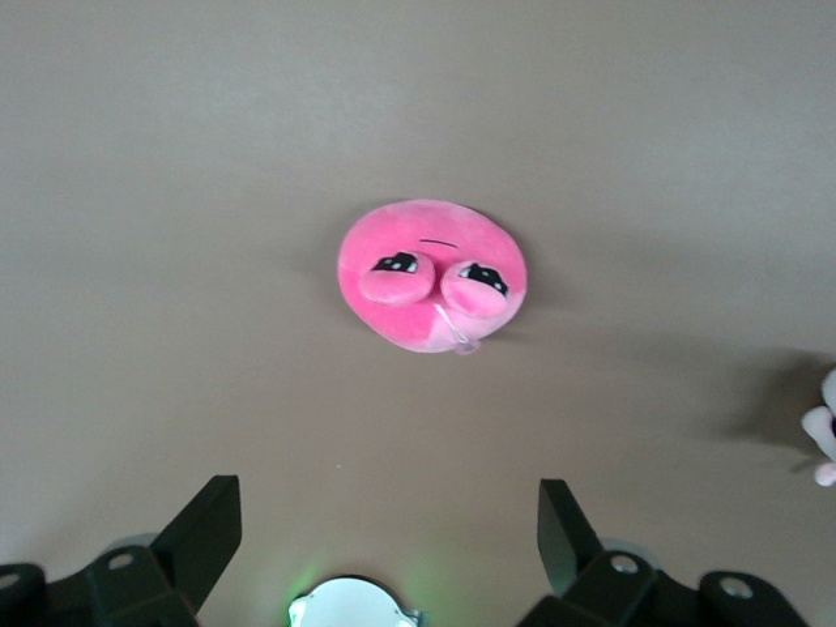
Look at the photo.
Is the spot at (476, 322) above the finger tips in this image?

Yes.

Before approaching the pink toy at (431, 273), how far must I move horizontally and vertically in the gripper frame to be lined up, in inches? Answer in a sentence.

In the gripper's frame, pointing the fingers straight at the pink toy at (431, 273) calls for a shift of 0.7 in right and 3.0 in up.

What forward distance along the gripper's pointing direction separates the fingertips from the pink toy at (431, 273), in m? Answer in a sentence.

The forward offset of the pink toy at (431, 273) from the gripper's fingertips along the gripper's axis is 0.260 m.

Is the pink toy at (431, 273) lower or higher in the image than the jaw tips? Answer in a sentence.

The pink toy at (431, 273) is higher in the image.

